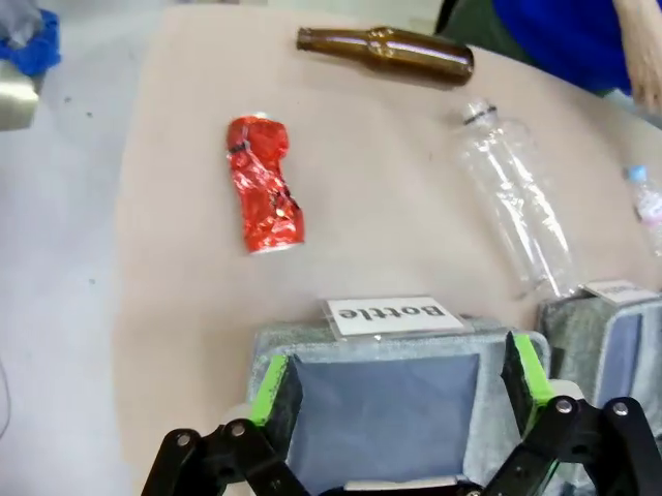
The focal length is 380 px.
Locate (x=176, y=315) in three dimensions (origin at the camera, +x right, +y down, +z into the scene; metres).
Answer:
(-0.144, 0.058, 0.327)

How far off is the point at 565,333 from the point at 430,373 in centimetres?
16.4

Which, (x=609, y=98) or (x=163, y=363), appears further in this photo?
(x=609, y=98)

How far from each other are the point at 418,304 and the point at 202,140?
0.873 feet

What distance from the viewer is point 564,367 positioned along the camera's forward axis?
351mm

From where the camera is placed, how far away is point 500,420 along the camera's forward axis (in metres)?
0.379

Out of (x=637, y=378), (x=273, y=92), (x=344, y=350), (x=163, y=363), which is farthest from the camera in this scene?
(x=637, y=378)

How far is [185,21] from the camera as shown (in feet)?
1.113

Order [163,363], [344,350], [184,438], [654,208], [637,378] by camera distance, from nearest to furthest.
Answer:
[184,438] → [344,350] → [163,363] → [637,378] → [654,208]

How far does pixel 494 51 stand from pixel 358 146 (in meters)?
0.375

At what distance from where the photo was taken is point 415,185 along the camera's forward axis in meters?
0.387

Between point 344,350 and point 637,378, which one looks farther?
point 637,378

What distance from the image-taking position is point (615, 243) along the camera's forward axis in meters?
0.467

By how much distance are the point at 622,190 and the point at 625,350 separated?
26.1 centimetres

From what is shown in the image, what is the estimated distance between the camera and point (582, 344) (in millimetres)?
336

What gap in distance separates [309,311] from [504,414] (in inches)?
10.21

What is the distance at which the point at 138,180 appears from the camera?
1.064 feet

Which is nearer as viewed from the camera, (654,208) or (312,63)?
(312,63)

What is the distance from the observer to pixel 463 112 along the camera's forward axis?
0.408m

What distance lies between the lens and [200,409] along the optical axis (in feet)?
1.073

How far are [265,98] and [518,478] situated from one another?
373 millimetres

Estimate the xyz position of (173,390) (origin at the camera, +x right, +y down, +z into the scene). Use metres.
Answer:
(-0.151, 0.131, 0.322)

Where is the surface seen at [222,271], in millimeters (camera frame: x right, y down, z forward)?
(-100, 16, 339)
